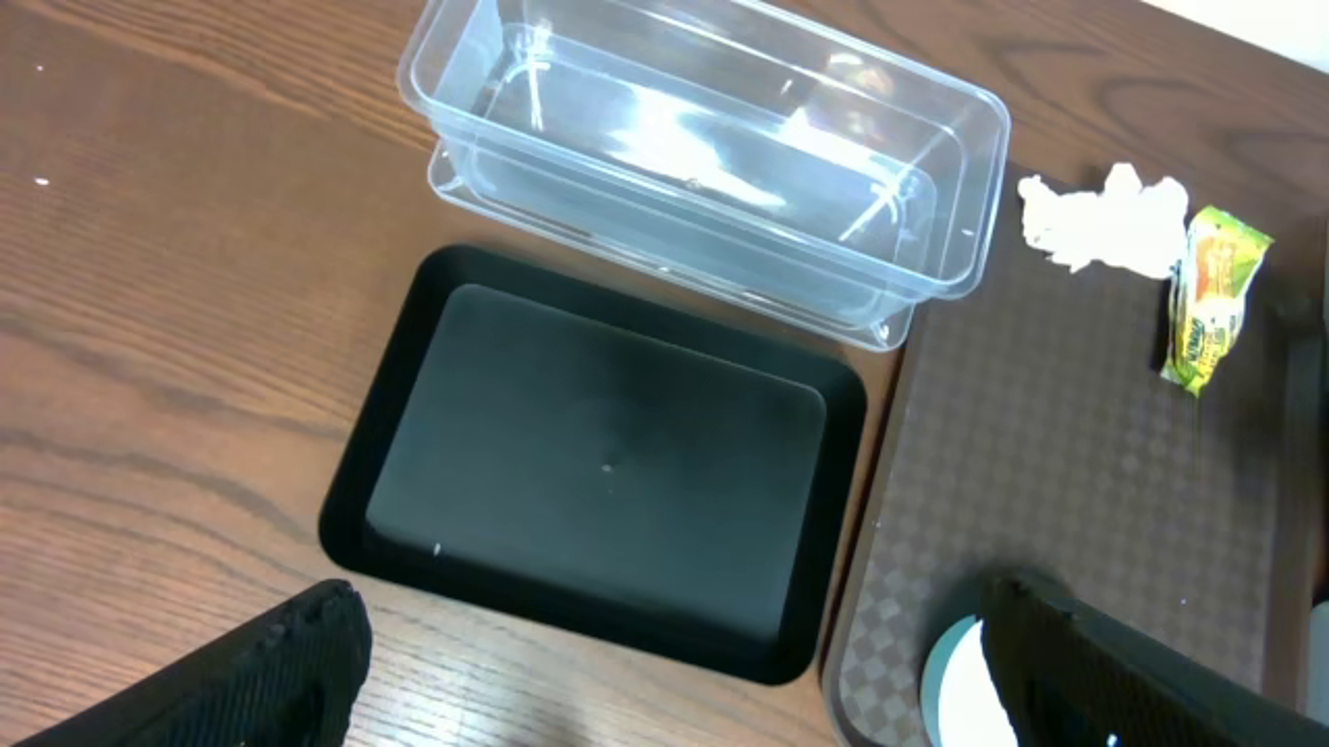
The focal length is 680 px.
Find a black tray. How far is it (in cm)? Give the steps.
Pixel: (597, 469)
Edge pixels: (367, 396), (840, 527)
Size in pixels = sqrt((840 - 367)**2 + (527 - 396)**2) = 491 px
True size ~ 28.3 cm
Distance = focal length * true size / size in pixels = 680 * 28.3 / 491 = 39.2 cm
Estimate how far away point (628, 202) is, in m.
0.36
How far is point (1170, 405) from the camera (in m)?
0.46
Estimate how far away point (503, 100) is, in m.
0.45
